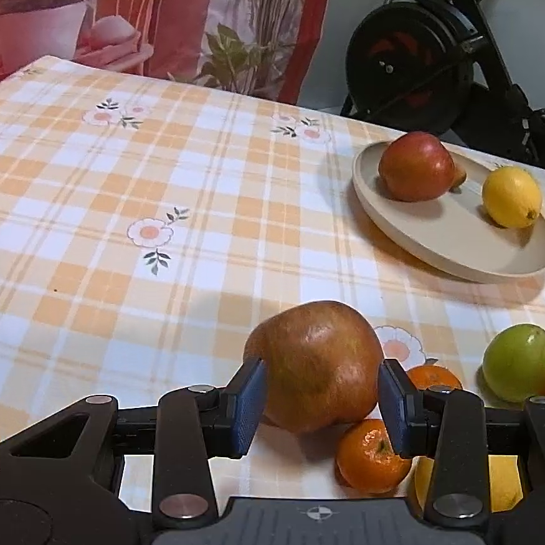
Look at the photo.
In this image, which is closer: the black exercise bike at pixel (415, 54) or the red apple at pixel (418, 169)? Should be the red apple.
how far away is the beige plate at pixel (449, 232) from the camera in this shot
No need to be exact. Looks like 39 centimeters.
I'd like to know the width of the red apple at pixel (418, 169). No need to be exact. roughly 6 centimeters
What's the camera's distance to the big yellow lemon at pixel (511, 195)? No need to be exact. Close to 39 centimeters.
